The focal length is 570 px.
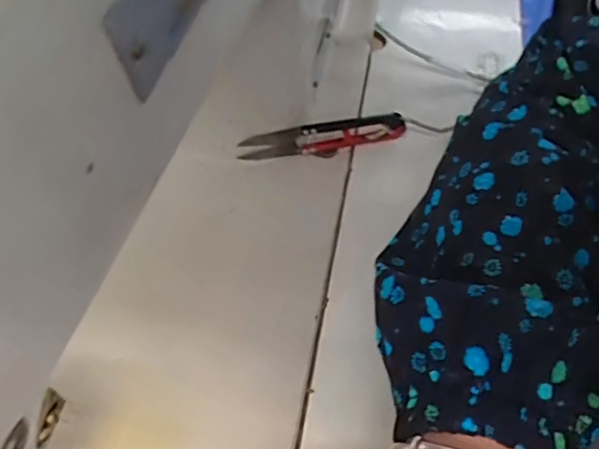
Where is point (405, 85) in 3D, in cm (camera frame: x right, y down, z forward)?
(7.7, -10.2, 41.3)

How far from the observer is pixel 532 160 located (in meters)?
0.258

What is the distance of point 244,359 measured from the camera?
0.977ft

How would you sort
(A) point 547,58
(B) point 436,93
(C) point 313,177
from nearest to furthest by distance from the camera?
1. (A) point 547,58
2. (C) point 313,177
3. (B) point 436,93

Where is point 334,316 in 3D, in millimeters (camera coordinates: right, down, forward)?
(19, 48, 298)

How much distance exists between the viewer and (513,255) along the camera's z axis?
245mm

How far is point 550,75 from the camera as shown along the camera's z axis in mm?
287

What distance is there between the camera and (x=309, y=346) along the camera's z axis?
297mm

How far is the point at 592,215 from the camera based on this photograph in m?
0.260

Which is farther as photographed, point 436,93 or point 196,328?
point 436,93

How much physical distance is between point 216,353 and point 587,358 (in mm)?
175

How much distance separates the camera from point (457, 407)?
0.210 meters

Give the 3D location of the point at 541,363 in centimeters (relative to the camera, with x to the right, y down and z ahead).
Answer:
(9.2, 5.2, 21.5)

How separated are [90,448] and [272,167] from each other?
18.8 centimetres

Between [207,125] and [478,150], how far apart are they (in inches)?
6.16

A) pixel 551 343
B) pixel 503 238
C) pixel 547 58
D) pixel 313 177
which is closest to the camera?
pixel 551 343

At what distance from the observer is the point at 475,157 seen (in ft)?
0.934

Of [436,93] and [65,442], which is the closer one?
[65,442]

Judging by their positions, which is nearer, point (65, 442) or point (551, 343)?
point (551, 343)

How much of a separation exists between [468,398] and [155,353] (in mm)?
161

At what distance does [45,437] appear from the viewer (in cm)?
22.5

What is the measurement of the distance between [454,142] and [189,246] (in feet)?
0.535

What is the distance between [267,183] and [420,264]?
0.115 m
